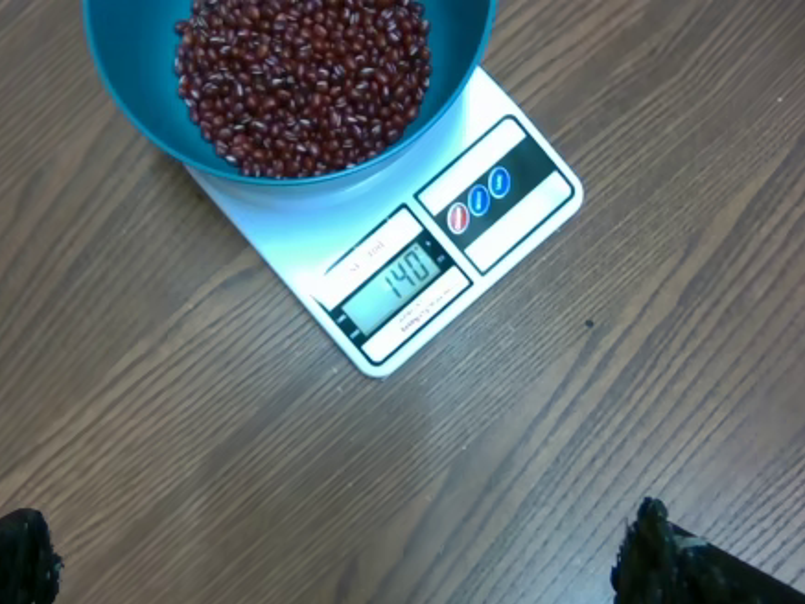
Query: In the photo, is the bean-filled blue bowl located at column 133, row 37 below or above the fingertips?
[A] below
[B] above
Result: [B]
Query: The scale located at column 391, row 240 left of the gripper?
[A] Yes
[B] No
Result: [B]
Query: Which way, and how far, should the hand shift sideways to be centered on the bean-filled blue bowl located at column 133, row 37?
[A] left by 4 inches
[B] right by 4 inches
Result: [A]
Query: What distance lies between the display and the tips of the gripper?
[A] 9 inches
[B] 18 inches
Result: [A]
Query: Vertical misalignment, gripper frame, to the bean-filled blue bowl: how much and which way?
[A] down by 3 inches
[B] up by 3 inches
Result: [B]
